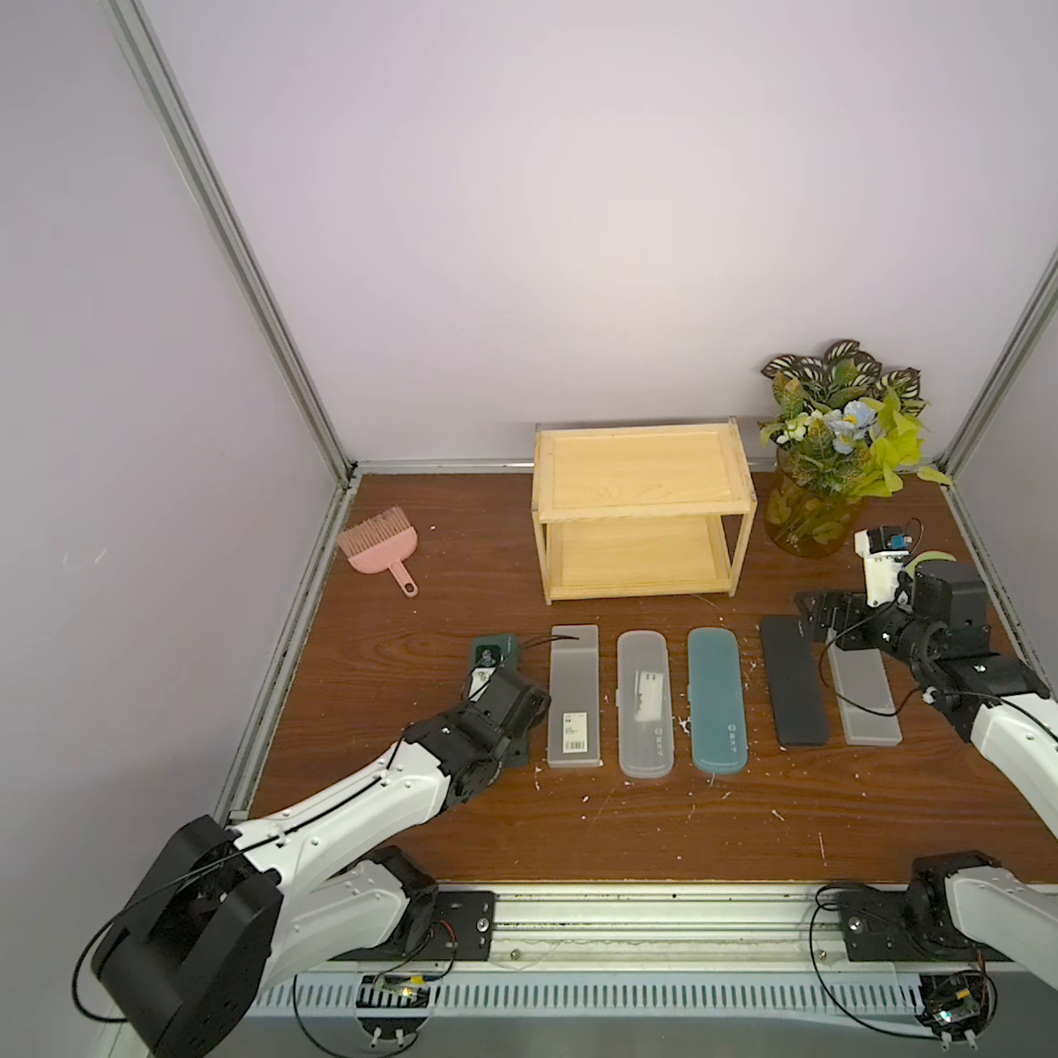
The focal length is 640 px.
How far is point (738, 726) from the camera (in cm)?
89.2
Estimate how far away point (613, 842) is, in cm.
81.4
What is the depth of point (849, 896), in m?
0.763
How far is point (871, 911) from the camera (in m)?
0.742
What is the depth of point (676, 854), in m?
0.798
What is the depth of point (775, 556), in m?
1.108
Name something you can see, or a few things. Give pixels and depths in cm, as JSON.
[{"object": "teal pencil case", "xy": [713, 653], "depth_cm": 97.4}, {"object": "tall translucent white pencil case", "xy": [863, 684], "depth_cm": 92.5}, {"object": "rounded translucent pencil case", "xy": [644, 702], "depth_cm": 90.8}, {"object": "black pencil case", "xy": [795, 698], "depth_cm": 92.4}]
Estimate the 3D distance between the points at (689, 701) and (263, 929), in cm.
60.2
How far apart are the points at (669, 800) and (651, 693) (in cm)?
14.5
